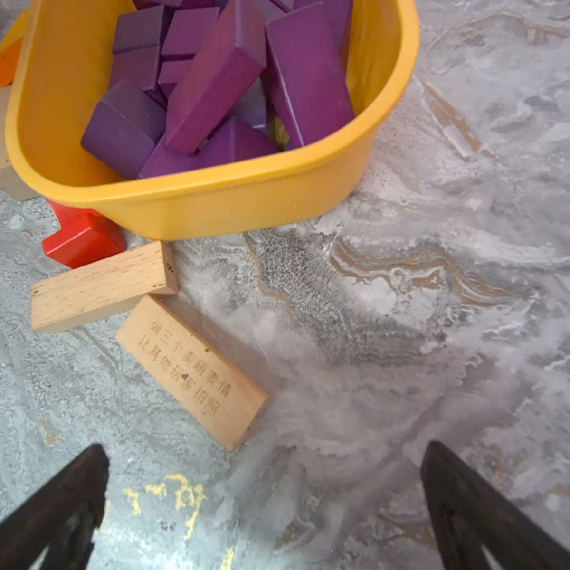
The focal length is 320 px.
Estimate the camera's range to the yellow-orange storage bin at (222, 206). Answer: 5.1 inches.
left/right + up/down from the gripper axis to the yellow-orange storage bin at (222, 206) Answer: Left 0.6 inches, up 2.1 inches.
